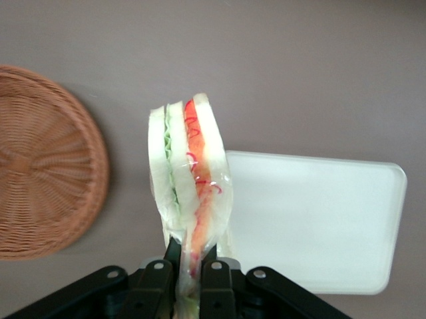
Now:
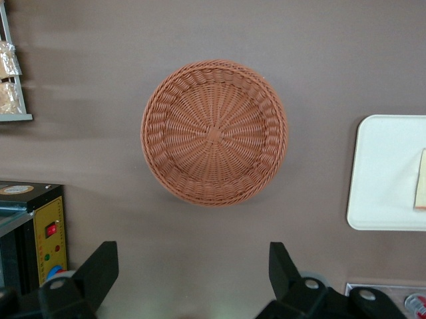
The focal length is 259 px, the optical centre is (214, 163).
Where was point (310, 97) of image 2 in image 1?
hidden
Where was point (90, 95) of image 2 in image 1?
out of view
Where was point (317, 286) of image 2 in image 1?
on the gripper
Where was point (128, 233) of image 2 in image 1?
out of view
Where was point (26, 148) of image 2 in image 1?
out of view
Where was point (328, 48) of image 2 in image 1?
[173, 69]
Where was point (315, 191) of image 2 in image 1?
[161, 240]
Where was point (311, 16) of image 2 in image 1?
[151, 29]
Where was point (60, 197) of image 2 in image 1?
out of view
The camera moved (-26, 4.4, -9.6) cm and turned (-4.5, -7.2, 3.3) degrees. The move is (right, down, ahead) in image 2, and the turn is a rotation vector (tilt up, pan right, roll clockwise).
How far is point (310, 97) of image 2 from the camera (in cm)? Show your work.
Match in image 1: hidden, so can't triangulate
Estimated depth: about 55.0 cm
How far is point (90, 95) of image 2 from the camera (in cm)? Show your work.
Match in image 1: out of view, so can't triangulate
Estimated depth: about 55.7 cm
